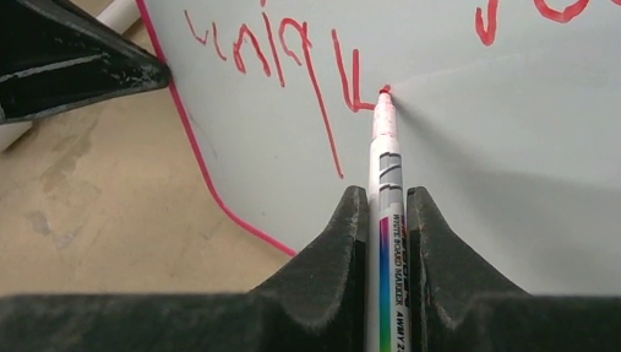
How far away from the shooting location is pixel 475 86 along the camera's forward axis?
16.1 cm

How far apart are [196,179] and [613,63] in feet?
1.13

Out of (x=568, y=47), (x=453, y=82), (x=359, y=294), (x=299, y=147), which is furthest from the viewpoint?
(x=299, y=147)

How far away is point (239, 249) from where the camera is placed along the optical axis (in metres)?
0.39

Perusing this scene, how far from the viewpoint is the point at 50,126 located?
0.54 metres

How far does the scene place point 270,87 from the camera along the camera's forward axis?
24.7cm

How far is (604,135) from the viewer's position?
0.14 meters

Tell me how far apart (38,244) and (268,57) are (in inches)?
13.41

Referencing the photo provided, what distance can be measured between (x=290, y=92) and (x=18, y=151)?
15.94 inches

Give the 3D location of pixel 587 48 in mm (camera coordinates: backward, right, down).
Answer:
(-128, 72, -33)

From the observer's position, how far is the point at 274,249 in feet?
1.22

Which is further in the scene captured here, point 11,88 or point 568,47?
point 11,88

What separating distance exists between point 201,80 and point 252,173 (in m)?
0.06

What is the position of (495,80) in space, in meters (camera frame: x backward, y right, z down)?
(-0.154, 0.056, -0.029)

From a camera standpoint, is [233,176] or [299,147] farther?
[233,176]

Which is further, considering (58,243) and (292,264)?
(58,243)

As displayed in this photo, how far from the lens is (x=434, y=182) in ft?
0.67

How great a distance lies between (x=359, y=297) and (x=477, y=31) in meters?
0.10

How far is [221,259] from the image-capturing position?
1.281ft

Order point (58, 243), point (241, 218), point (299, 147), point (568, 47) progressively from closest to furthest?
point (568, 47)
point (299, 147)
point (241, 218)
point (58, 243)

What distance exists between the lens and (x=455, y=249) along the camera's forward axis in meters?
0.10

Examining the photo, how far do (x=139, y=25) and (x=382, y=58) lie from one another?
41.9 centimetres

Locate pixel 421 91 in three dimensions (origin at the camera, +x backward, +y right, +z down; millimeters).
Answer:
(-179, 38, -29)
